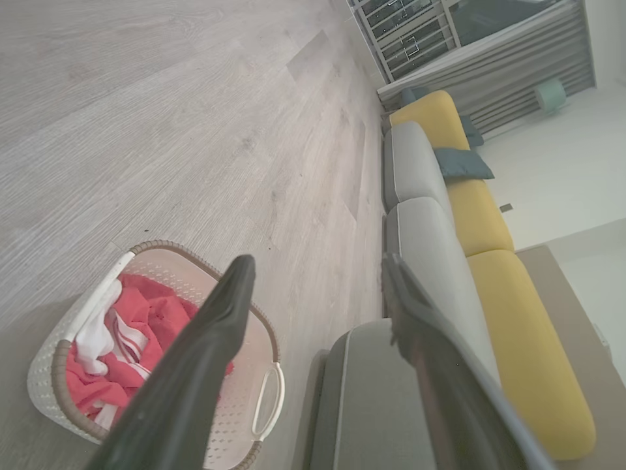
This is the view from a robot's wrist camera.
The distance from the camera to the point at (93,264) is 497 millimetres.
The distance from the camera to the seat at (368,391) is 707 millimetres.
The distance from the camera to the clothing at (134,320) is 442 millimetres.
